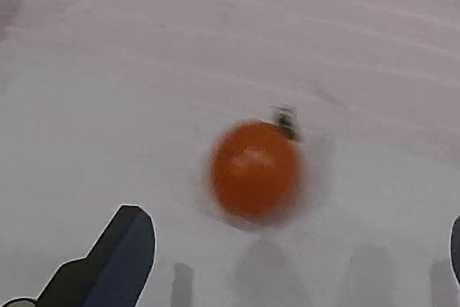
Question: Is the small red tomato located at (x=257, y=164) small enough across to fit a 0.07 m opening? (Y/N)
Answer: Y

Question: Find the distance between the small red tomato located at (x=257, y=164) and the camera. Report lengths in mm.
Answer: about 145 mm

